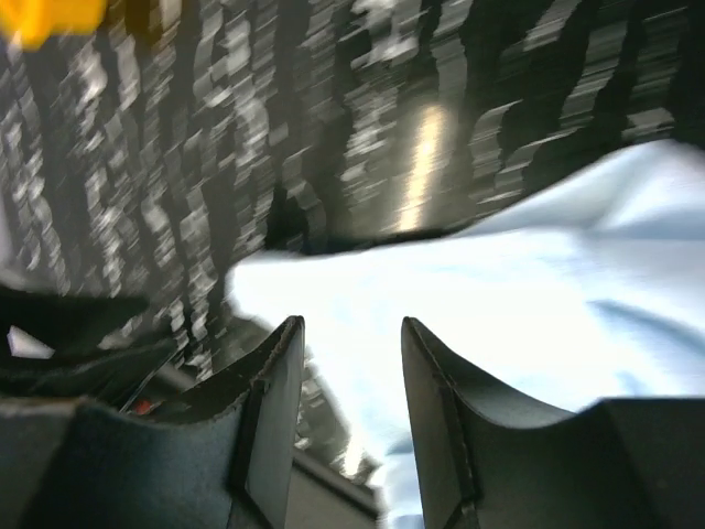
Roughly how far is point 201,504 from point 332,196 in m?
0.267

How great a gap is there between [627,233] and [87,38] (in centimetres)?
45.8

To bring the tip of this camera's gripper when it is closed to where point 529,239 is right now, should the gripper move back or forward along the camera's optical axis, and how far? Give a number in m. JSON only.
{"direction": "forward", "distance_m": 0.103}

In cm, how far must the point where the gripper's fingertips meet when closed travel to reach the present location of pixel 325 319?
20.3

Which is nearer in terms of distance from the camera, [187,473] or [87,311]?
[187,473]

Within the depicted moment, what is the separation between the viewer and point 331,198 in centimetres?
31.3

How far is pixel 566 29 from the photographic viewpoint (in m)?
0.210

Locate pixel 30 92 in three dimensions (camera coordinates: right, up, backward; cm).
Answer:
(-35.1, 19.0, -45.8)

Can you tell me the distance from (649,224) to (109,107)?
44.4 centimetres

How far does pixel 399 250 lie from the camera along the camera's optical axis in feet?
0.952

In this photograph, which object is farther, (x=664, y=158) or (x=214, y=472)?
(x=664, y=158)

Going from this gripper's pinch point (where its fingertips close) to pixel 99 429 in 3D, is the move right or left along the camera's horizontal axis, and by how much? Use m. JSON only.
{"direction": "left", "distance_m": 0.021}

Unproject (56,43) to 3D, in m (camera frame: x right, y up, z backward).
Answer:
(-0.287, 0.216, -0.408)

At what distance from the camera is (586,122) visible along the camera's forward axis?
22.0 centimetres

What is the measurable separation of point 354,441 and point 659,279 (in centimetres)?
27.7

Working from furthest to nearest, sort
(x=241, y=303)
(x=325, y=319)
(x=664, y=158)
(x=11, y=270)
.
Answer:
(x=11, y=270), (x=241, y=303), (x=325, y=319), (x=664, y=158)

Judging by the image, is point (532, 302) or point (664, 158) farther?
point (532, 302)

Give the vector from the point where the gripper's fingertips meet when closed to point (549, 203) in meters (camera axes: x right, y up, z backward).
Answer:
(0.109, 0.056, -0.091)

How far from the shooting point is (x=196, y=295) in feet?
1.421

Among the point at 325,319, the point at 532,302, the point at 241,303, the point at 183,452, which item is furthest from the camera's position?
the point at 241,303

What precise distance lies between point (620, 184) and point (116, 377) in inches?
12.71

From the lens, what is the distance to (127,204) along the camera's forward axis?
440 millimetres

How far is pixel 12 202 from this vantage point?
56.6 cm

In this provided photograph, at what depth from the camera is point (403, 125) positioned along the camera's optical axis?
268 mm

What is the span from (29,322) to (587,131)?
1.216 feet

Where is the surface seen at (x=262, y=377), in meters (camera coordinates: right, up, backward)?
(-0.020, -0.023, -0.091)

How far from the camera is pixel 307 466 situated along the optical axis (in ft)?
1.440
